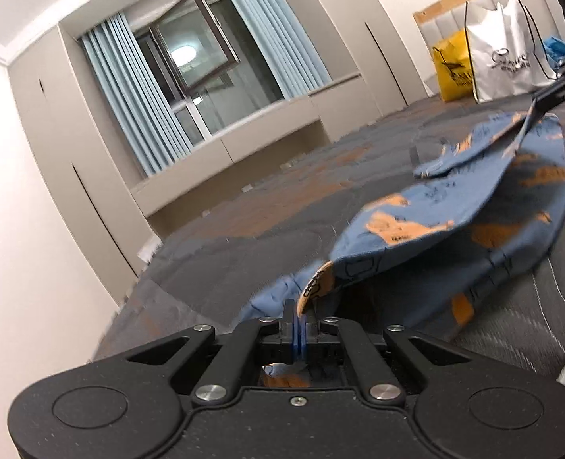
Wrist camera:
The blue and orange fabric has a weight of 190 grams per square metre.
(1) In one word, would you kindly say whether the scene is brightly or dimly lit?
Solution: Brightly
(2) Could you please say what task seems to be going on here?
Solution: Handling fabric on a bed
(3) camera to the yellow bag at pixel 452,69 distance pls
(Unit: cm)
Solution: roughly 90 cm
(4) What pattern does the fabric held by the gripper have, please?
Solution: Orange patches on blue
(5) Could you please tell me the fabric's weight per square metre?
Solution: 190 grams
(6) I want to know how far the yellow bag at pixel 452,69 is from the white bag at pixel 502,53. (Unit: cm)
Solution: roughly 31 cm
